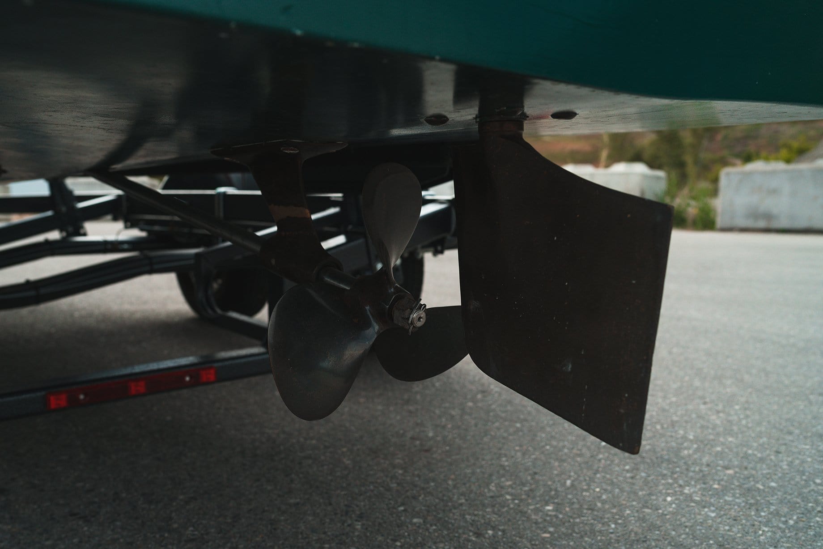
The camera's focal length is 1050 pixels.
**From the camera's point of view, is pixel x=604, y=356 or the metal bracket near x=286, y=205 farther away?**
the metal bracket near x=286, y=205

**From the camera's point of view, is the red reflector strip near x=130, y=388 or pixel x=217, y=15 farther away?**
the red reflector strip near x=130, y=388

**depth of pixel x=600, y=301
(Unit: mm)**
1872 millimeters

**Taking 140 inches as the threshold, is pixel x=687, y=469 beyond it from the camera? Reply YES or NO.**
NO

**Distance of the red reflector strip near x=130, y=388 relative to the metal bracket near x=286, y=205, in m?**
0.579 meters

